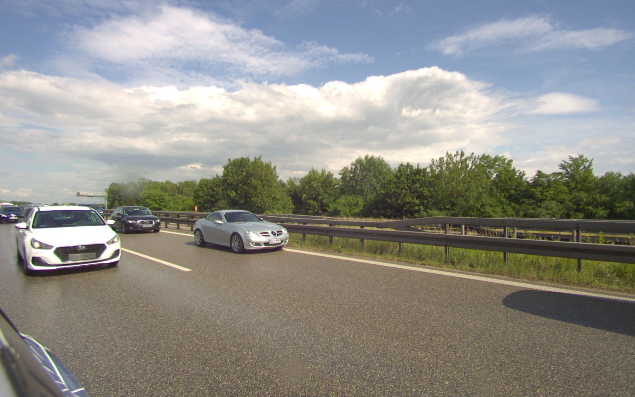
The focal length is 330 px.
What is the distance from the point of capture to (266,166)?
6046 centimetres

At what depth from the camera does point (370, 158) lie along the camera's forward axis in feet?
155

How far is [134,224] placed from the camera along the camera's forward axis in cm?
1708

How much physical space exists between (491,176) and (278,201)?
3688 cm

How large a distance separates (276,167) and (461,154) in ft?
110

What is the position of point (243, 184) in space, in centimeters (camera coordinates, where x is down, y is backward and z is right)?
(-245, -6381, -1331)

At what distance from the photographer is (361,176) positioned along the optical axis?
46149mm

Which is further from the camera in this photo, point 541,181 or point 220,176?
point 220,176

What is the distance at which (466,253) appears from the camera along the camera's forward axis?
26.9 ft

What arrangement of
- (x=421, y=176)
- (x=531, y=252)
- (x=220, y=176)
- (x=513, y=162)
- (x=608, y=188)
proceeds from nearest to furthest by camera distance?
1. (x=531, y=252)
2. (x=608, y=188)
3. (x=421, y=176)
4. (x=513, y=162)
5. (x=220, y=176)

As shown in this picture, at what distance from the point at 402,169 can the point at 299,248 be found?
2804 centimetres

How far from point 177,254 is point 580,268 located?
1020 centimetres

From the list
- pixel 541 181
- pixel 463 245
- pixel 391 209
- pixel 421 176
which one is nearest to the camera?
pixel 463 245

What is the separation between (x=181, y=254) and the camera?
1008cm

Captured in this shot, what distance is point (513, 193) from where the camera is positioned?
3262cm

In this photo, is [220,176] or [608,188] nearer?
[608,188]

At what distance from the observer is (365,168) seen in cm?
4593

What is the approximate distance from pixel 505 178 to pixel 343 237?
31277 millimetres

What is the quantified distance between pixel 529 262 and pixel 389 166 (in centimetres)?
4191

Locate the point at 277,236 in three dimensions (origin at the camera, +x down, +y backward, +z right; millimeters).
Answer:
(1229, -10592, -1137)

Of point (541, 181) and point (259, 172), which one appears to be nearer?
point (541, 181)

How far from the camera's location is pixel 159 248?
445 inches

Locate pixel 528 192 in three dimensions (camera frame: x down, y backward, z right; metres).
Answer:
(-0.49, -32.39, 21.14)
